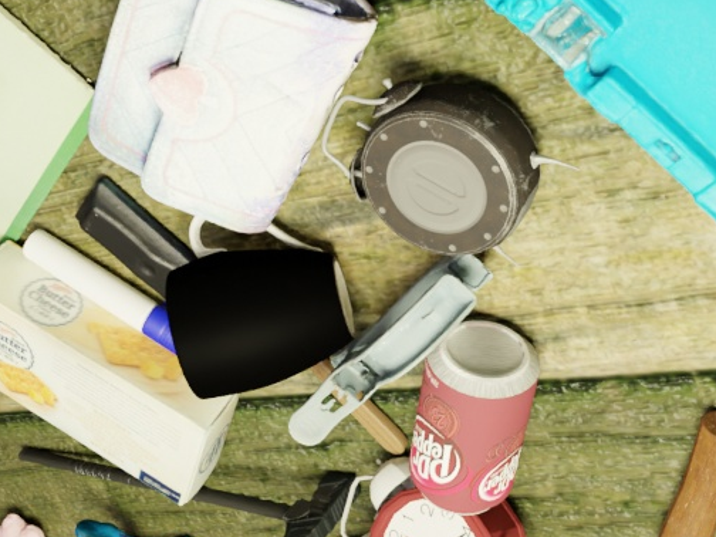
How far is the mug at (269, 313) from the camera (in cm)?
79.4
